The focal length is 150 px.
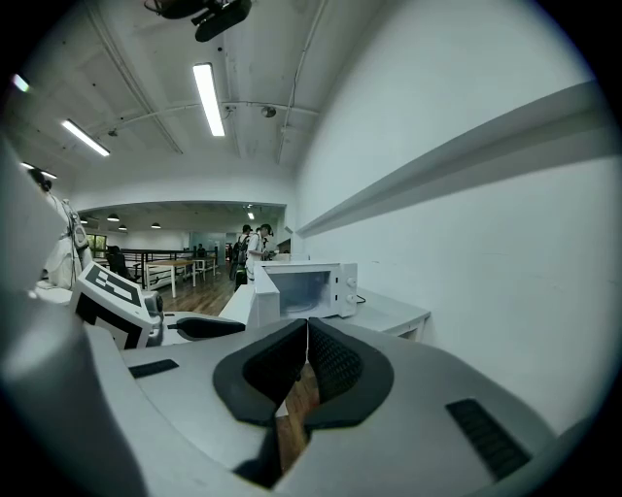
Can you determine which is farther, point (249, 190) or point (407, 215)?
point (249, 190)

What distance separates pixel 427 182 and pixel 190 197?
12.146 ft

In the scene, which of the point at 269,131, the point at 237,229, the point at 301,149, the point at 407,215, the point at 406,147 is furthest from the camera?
the point at 237,229

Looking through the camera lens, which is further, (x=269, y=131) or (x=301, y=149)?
(x=301, y=149)

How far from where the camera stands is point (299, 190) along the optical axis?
268.7 centimetres

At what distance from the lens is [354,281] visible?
60.1cm

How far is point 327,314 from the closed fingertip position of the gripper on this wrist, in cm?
56.9

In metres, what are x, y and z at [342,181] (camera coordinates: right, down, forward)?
(0.265, -0.529, 1.151)

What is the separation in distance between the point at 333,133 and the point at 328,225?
3.459 ft

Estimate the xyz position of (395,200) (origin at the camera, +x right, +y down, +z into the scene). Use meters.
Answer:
(0.526, -0.275, 0.822)

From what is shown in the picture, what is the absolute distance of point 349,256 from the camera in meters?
1.345

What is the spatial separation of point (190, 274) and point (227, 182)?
3.354 m

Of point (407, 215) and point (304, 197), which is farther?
point (304, 197)

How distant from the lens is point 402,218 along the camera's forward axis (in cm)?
77.2

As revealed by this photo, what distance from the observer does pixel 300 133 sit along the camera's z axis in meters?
2.044

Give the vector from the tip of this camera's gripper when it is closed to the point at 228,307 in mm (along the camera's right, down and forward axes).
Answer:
(-445, 295, 606)

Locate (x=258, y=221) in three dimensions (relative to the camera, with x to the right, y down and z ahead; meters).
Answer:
(-1.769, -0.762, 4.730)

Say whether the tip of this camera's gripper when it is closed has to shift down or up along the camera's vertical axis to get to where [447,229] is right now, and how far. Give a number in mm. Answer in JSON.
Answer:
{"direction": "up", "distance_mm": 120}

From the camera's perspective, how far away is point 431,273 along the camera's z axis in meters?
0.593

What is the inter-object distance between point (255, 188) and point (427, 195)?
3.069m

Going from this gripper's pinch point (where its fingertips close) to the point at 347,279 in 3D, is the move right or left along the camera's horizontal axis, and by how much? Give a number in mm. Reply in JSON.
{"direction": "right", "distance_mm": 162}

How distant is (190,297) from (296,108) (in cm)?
382.9

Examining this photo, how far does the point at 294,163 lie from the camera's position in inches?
119.87

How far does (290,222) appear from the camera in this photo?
122.44 inches

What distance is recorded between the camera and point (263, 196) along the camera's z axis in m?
2.972

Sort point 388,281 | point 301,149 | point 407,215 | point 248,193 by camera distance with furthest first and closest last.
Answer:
1. point 248,193
2. point 301,149
3. point 388,281
4. point 407,215

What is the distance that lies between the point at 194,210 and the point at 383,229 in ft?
17.839
